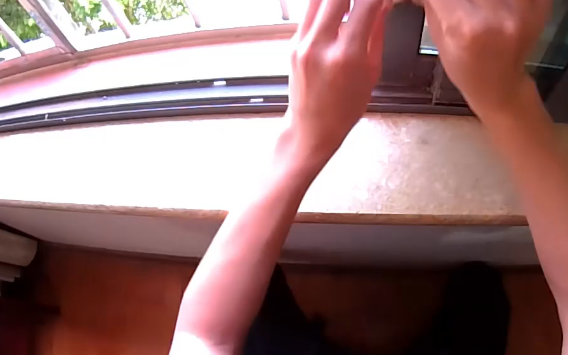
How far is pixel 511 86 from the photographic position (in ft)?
0.87

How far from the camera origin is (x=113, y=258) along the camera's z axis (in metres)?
1.08

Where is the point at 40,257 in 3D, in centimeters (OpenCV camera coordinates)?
(-78.7, 23.9, 104.5)

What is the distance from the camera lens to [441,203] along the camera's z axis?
0.39 metres

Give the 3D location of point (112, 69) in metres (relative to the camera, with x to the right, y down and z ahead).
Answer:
(-0.295, -0.179, 0.594)

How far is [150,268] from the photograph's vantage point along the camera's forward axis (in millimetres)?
1099

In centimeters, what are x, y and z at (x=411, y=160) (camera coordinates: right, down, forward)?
(14.2, -1.9, 42.0)

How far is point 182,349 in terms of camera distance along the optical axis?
34.7 centimetres

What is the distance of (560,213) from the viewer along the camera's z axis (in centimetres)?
28.0

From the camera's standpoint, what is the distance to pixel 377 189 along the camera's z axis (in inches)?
16.30

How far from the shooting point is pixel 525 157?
28.6cm

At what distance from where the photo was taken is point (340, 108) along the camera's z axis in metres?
0.32
